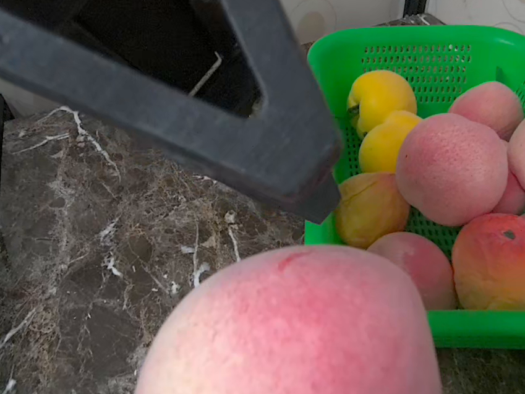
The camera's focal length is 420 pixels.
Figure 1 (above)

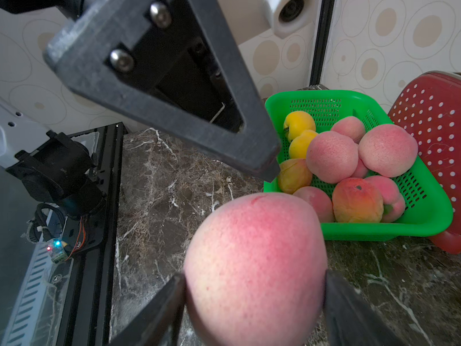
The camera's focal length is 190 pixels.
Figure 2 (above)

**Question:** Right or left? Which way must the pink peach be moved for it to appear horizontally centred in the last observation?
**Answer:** left

